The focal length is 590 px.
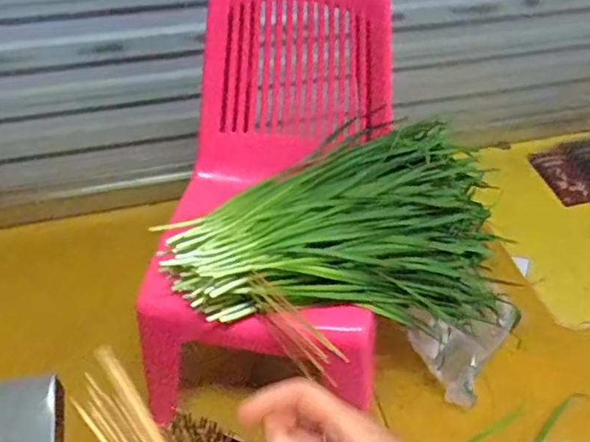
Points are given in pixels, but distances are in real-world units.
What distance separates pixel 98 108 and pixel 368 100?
56.7 centimetres

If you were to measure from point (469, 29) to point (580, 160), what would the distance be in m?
0.45

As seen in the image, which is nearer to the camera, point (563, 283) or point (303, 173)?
point (303, 173)

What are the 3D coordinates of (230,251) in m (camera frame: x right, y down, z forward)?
(-0.078, 0.037, 0.733)

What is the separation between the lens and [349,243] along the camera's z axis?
771 millimetres

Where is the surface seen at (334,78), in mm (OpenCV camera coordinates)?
(71, -251, 1053)

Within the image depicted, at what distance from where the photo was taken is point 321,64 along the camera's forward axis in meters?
1.03

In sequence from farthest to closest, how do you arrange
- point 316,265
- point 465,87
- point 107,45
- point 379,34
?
1. point 465,87
2. point 107,45
3. point 379,34
4. point 316,265

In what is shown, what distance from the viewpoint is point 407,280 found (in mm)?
810

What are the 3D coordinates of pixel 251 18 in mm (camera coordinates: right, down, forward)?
(-65, -311, 926)

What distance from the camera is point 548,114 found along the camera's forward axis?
1.32m

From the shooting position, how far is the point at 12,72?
1204 mm

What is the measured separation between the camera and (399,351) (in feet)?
3.47

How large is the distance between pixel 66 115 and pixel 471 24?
83.5 cm

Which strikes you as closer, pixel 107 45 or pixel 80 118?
pixel 107 45

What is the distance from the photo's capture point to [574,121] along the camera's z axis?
1.33 metres

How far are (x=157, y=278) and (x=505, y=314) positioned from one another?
21.34 inches

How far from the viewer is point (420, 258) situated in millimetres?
826

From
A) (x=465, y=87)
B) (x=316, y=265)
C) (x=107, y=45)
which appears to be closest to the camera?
(x=316, y=265)

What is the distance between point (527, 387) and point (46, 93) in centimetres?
106.5

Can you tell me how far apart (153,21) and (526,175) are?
0.87 metres

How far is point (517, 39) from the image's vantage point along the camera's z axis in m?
1.14

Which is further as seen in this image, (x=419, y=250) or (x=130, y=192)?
(x=130, y=192)
